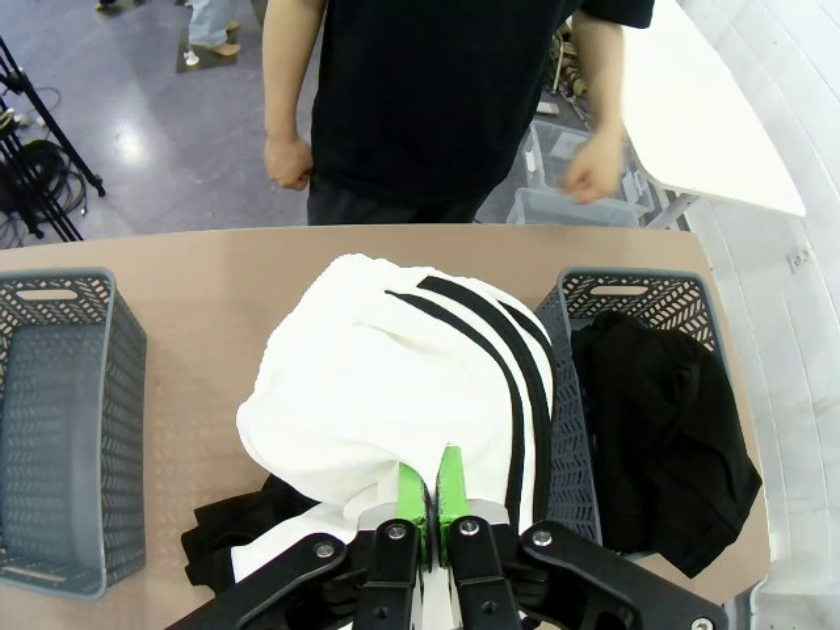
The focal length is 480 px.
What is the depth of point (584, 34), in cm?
55.5
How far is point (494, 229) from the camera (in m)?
0.63
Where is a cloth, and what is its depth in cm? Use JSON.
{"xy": [334, 206], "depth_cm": 76.8}
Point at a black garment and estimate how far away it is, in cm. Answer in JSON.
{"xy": [677, 482], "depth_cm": 36.7}
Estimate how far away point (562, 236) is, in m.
0.65
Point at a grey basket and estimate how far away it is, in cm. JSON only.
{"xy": [71, 337], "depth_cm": 45.9}
